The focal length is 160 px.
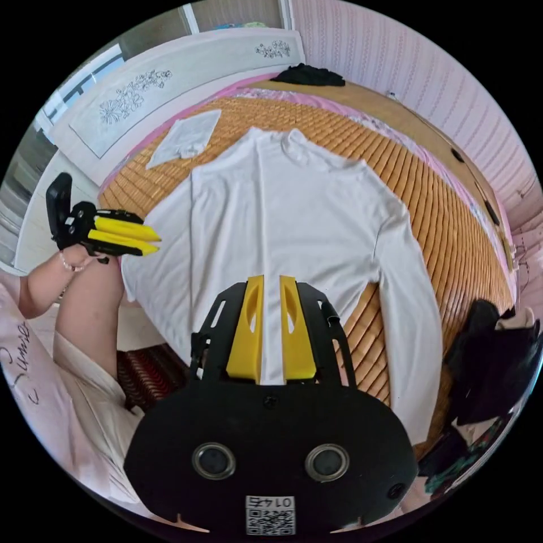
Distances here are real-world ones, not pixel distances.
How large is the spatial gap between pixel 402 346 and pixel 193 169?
2.237 ft

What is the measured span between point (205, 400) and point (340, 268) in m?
0.299

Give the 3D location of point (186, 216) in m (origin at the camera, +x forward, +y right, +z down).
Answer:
(0.340, -0.206, -0.151)

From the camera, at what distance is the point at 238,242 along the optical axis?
314 millimetres

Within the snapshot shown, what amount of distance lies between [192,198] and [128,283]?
11.54 inches

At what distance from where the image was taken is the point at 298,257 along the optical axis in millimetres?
301

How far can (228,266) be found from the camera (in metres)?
0.304

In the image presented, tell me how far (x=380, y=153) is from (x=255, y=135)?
17.14 inches

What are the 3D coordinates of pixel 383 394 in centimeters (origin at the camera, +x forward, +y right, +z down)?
(23.6, 24.2, 25.0)

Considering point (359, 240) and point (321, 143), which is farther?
point (321, 143)

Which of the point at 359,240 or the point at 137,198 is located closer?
the point at 359,240

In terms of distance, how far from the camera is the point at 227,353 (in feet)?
0.214

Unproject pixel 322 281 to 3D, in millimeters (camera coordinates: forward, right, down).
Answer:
(287, 96, 5)

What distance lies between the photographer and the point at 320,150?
1.220 feet

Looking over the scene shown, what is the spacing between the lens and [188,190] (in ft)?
1.173

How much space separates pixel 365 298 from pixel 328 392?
0.293 m

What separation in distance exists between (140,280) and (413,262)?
2.185 ft

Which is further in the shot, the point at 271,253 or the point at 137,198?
the point at 137,198

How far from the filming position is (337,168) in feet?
1.158

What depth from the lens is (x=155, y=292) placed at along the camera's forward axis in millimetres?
311

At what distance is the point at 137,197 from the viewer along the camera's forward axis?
0.406 metres
